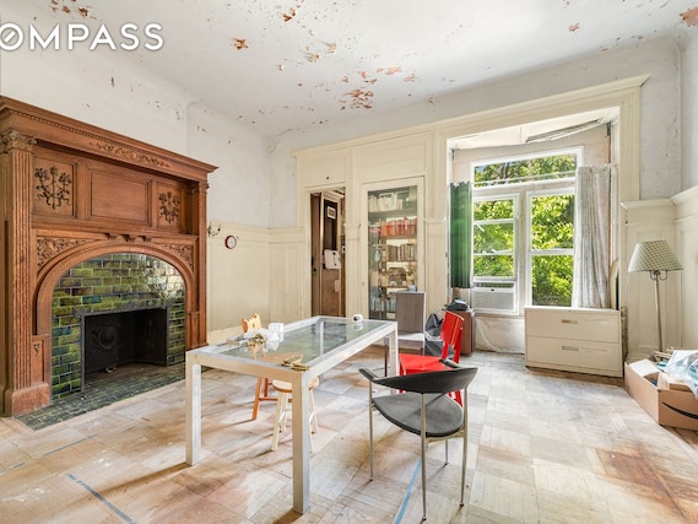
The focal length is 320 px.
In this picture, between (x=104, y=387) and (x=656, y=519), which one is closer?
(x=656, y=519)

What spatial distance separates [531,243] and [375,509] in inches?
162

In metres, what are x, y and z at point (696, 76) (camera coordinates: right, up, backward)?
(3.23, 1.73, -3.12)

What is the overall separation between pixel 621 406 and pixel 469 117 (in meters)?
3.49

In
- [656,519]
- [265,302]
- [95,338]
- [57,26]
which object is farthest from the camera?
[265,302]

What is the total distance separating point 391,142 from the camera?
15.4 ft

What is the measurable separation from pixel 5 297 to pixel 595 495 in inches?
168

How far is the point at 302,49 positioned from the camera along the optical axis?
3327 millimetres

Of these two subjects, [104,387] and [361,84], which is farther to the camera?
[361,84]

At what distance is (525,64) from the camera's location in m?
3.74

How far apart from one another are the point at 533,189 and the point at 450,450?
3796mm

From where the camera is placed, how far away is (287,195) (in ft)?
17.8

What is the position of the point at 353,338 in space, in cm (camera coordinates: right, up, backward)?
(3, -56, -235)

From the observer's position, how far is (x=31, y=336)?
2.54 meters

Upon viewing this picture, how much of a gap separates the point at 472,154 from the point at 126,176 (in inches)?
180

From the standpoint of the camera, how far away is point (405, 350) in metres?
3.43

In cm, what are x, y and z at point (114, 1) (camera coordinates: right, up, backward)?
(-199, 220, -260)

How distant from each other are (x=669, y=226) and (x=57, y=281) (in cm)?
593

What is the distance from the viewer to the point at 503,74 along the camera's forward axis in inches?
154

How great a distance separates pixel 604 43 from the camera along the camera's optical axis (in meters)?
3.44

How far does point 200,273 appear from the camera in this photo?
405 centimetres

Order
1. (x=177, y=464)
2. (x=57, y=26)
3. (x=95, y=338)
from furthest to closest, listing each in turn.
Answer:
(x=95, y=338), (x=57, y=26), (x=177, y=464)

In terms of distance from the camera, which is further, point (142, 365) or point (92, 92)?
point (142, 365)
